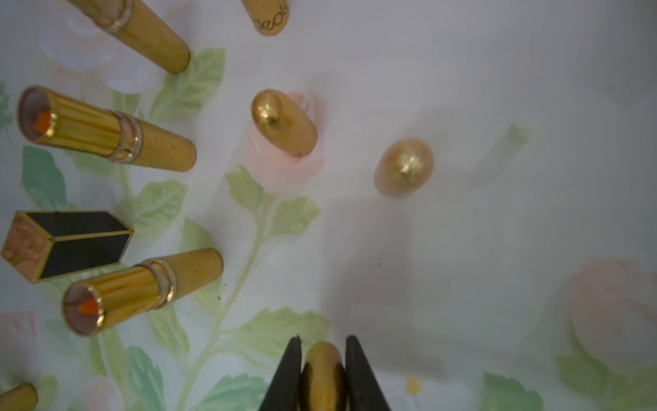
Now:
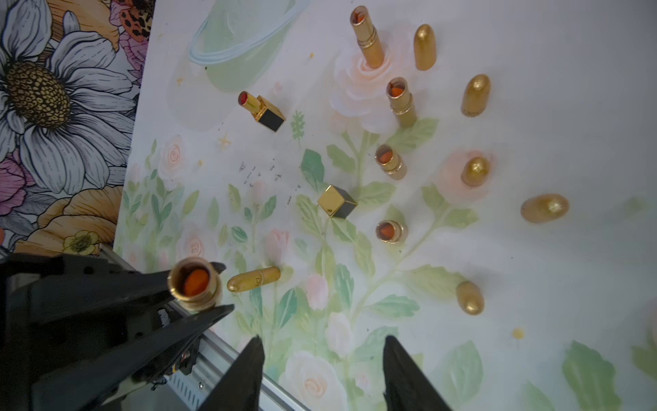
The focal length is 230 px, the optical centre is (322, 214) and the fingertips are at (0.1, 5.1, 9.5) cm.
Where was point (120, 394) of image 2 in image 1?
out of view
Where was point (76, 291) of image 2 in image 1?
out of view
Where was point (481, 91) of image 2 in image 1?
out of view
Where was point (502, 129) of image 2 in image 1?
[320, 48]
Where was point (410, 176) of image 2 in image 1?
[204, 161]
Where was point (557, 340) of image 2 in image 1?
[466, 379]
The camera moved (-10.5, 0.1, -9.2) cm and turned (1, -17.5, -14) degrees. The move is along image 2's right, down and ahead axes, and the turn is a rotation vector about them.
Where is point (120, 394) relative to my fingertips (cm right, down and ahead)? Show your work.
In image 1: out of view, so can't triangulate
Depth by eye: about 13.8 cm
Right of the camera: about -12.2 cm
Down from the camera: about 10.1 cm
Offset = (right, down, depth) - fingertips = (-12.2, 10.1, 13.8) - (0.1, 5.1, 9.5) = (-12.3, 5.0, 4.3) cm
Between the fingers? no
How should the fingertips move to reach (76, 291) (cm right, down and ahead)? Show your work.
In image 1: out of view, so can't triangulate
Depth by eye: about 11.5 cm
Right of the camera: about -12.3 cm
Down from the camera: about 3.6 cm
Offset = (right, down, depth) - fingertips = (-12.3, 3.6, 11.5) - (0.1, 5.1, 9.5) = (-12.4, -1.5, 2.0) cm
Between the fingers? no
